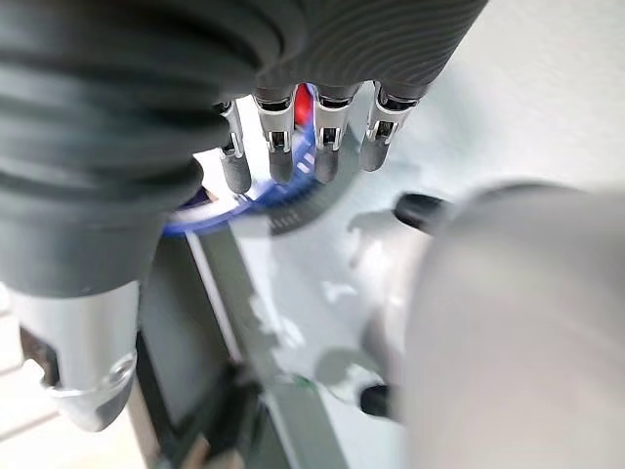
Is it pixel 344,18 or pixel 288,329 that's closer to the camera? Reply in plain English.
pixel 344,18
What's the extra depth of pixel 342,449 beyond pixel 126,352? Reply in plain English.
Pixel 342,449 sits 67.3 centimeters further back.
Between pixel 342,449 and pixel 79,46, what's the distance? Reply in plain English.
That's roughly 87.1 centimeters.
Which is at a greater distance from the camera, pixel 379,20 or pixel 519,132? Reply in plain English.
Pixel 519,132 lies farther out.
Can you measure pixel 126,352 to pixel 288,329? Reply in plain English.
Around 72.0 centimeters, point to point.
